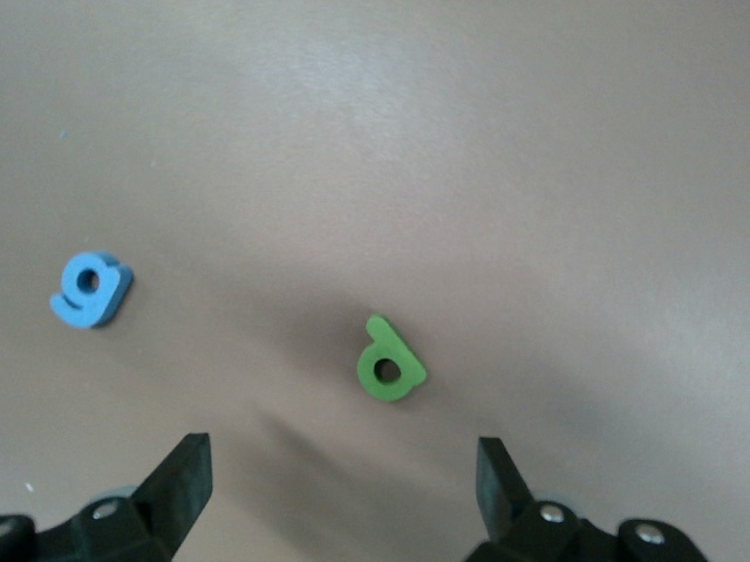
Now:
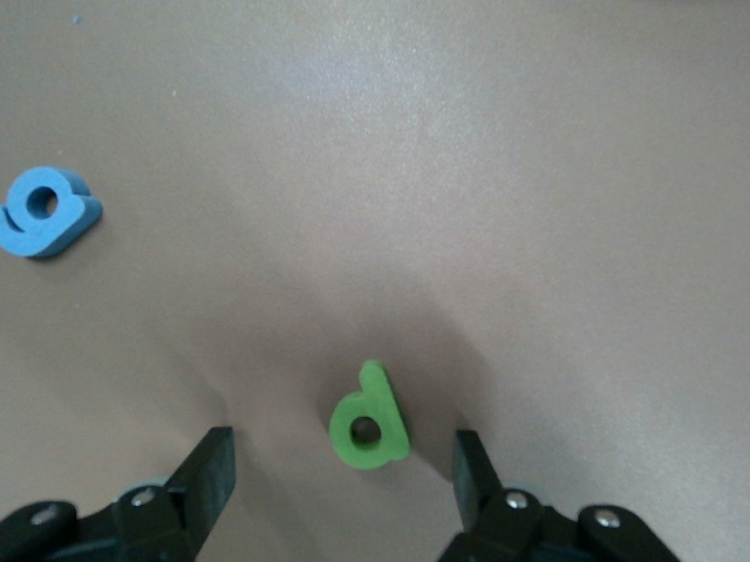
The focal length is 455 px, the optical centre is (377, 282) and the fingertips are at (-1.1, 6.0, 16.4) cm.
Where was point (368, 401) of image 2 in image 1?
[380, 346]
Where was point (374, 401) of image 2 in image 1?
[385, 344]
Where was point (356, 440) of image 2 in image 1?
[382, 379]
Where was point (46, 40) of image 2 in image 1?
[46, 158]
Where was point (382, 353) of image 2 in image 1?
[380, 306]
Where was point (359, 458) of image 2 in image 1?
[388, 392]
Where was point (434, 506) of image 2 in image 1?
[462, 413]
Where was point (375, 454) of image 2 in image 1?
[400, 385]
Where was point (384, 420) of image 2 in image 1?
[398, 357]
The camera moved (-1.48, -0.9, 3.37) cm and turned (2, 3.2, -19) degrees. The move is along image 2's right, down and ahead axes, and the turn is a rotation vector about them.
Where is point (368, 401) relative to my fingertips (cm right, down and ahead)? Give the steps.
Same point in image 1: (380, 346)
Lens distortion: small
Corrected for the turn = (380, 346) rotated by (-2, -3.2, 19) degrees = (331, 355)
Parallax in y = 355 - 401 = -46 px
Pixels from centre = 355 - 282 = 73 px
Depth = (focal length * move down - pixels from centre * move ahead) / parallax = (455 * (-0.9) - 73 * 3.37) / (-46) = (-409.5 - 246.01) / (-46) = -655.51 / (-46) = 14.3 cm
Right of the camera = (x - centre x) * depth / focal length = (368 - 377) * 14.3 / 455 = -0.3 cm
Down from the camera = (y - centre y) * depth / focal length = (401 - 282) * 14.3 / 455 = 3.7 cm
Offset = (right, down, depth) - fingertips = (-0.3, 3.7, 14.3) - (-1.1, 6.0, 16.4) = (0.8, -2.3, -2.1) cm
Would the fingertips close on that exact spot? no
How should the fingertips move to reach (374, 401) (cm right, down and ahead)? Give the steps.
Same point in image 1: (385, 344)
Lens distortion: small
Corrected for the turn = (385, 344) rotated by (-2, -3.2, 19) degrees = (337, 355)
Parallax in y = 355 - 401 = -46 px
Pixels from centre = 355 - 282 = 73 px
Depth = (focal length * move down - pixels from centre * move ahead) / parallax = (455 * (-0.9) - 73 * 3.37) / (-46) = (-409.5 - 246.01) / (-46) = -655.51 / (-46) = 14.3 cm
Right of the camera = (x - centre x) * depth / focal length = (374 - 377) * 14.3 / 455 = -0.1 cm
Down from the camera = (y - centre y) * depth / focal length = (401 - 282) * 14.3 / 455 = 3.7 cm
Offset = (right, down, depth) - fingertips = (-0.1, 3.7, 14.3) - (-1.1, 6.0, 16.4) = (1.0, -2.3, -2.1) cm
Would the fingertips close on that exact spot? no
